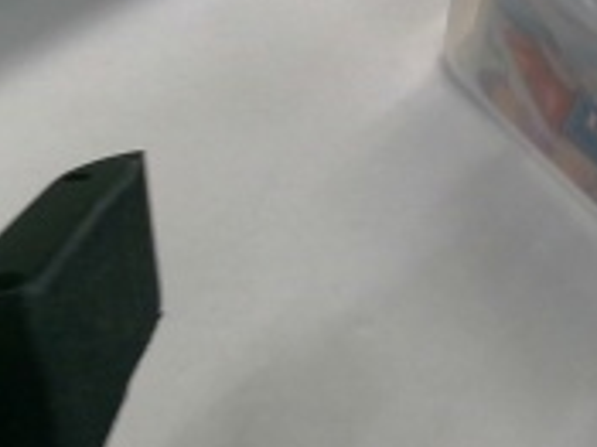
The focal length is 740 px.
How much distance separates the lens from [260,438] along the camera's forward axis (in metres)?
0.14

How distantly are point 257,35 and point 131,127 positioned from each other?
3.9cm

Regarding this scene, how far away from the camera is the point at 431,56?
0.18 metres

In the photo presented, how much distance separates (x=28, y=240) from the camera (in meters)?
0.08

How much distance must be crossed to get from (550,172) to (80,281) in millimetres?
116

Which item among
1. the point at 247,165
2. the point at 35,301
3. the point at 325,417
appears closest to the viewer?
the point at 35,301

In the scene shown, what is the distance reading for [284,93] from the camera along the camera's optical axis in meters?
0.18

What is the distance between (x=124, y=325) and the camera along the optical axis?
9.4 cm

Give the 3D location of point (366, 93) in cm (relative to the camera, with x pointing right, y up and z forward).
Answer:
(1.6, 3.1, 17.5)

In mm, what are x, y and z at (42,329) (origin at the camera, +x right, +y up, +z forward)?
(-25, -10, 73)

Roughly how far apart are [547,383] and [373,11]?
0.330ft

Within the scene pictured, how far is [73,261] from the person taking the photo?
0.262ft

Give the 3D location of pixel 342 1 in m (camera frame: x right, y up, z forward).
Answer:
(0.012, 0.057, 0.189)

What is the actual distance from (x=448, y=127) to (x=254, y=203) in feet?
0.16

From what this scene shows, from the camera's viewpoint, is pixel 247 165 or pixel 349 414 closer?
pixel 349 414

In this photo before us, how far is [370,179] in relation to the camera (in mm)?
164

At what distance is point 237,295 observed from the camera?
6.02 inches

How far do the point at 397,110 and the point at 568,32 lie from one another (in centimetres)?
5.1

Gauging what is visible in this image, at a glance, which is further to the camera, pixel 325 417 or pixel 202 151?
pixel 202 151

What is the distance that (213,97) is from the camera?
6.95 inches

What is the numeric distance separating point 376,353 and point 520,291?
33mm

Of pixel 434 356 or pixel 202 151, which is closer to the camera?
pixel 434 356

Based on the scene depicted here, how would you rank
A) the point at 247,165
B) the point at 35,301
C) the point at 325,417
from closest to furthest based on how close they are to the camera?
the point at 35,301
the point at 325,417
the point at 247,165
